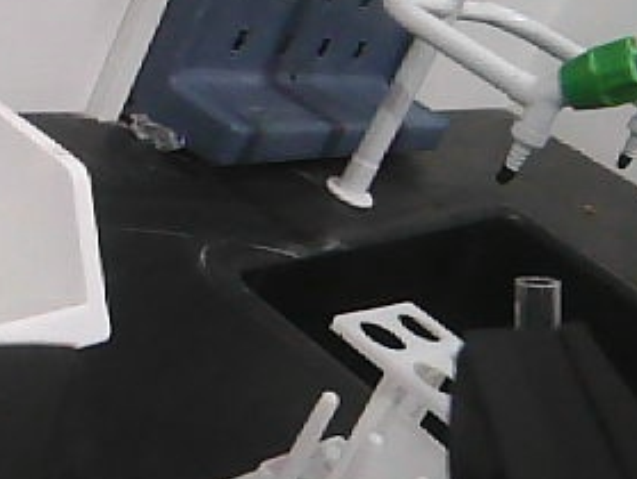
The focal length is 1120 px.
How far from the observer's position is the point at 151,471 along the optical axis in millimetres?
533

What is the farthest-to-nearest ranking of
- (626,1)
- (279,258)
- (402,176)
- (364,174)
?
(626,1), (402,176), (364,174), (279,258)

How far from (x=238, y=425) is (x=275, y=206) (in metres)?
0.309

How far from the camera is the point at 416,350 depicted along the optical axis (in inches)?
20.95

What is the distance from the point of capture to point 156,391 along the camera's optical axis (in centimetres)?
59.1

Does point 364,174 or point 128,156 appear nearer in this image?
point 128,156

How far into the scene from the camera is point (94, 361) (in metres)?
0.587

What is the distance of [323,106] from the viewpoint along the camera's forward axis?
1.015m

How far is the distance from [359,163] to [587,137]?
680 millimetres

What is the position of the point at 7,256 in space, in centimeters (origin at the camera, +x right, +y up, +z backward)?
(-14.1, -0.8, -51.1)

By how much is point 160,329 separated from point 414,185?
48.9 centimetres

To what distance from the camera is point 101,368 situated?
583 millimetres

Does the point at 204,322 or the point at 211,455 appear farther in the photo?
the point at 204,322

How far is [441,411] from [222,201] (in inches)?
15.17

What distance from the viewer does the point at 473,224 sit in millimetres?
1073

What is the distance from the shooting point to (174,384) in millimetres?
602

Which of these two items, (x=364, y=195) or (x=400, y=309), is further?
(x=364, y=195)

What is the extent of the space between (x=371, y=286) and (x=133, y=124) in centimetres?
23.2

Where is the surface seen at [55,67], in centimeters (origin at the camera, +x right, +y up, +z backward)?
(-19.5, 12.7, -82.5)

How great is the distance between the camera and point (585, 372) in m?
0.105

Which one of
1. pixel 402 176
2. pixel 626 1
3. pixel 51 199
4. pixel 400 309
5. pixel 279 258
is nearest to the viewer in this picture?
pixel 51 199

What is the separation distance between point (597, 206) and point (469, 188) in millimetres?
224

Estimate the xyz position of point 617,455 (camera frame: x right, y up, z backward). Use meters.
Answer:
(0.024, -0.017, -0.095)
